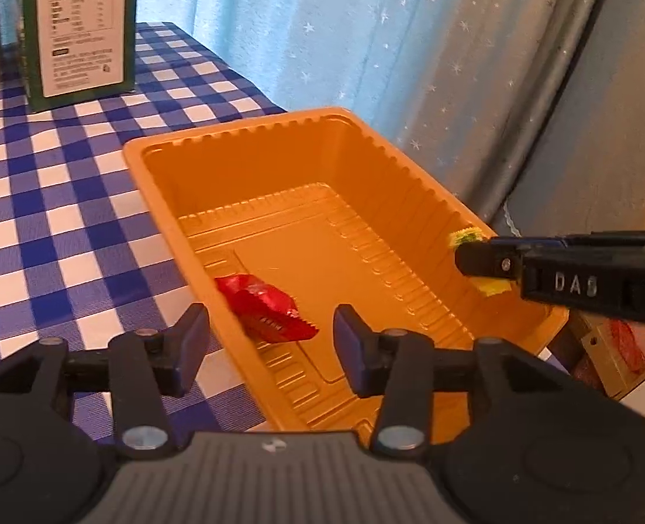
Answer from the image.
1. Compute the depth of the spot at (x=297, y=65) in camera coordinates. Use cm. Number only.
83
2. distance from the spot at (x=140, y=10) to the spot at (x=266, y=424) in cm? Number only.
68
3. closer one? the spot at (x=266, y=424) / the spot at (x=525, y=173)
spot at (x=266, y=424)
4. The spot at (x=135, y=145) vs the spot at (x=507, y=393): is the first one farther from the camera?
Yes
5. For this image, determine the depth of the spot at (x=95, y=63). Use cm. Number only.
38
